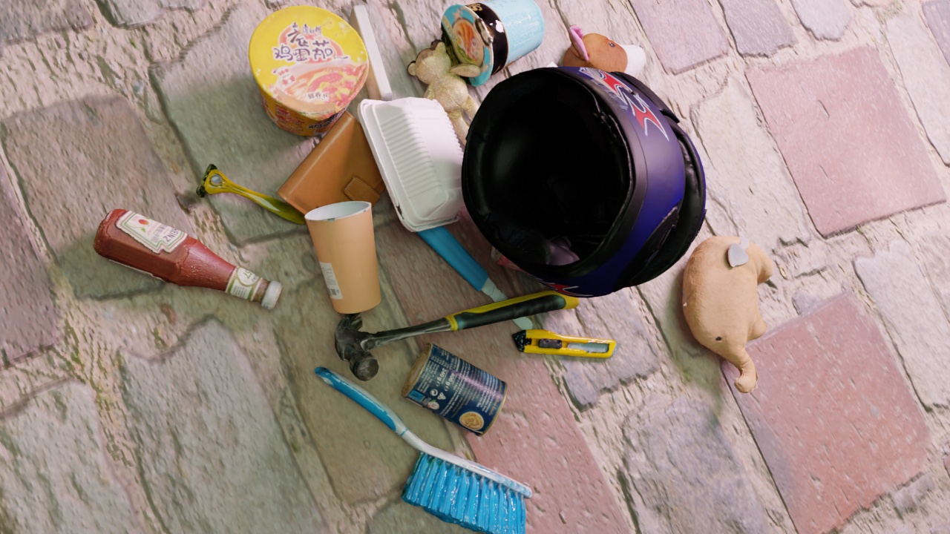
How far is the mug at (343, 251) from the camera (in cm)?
81.6
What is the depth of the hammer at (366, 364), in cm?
84.9
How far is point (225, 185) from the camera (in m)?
0.826
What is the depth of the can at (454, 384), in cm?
83.7
